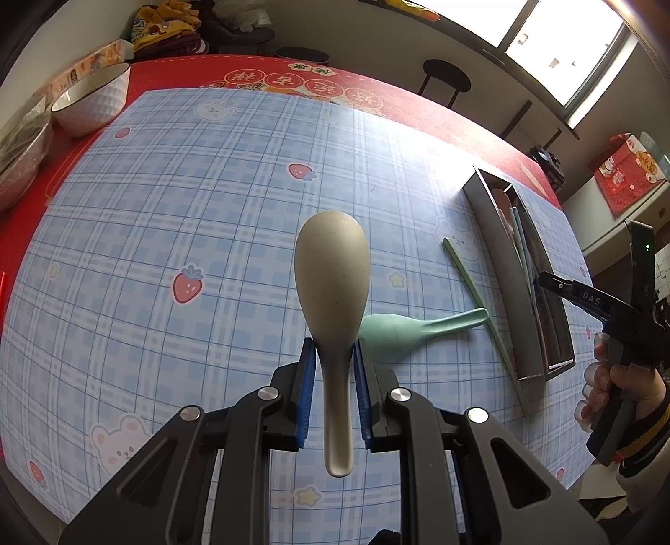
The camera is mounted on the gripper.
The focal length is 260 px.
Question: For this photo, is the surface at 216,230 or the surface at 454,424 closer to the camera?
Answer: The surface at 454,424.

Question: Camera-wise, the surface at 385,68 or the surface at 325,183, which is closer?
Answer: The surface at 325,183.

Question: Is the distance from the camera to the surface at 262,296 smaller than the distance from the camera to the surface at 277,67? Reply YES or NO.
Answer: YES.

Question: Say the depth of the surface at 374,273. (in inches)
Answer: 8.6 in.

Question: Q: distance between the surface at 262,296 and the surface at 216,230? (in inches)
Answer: 2.8 in.

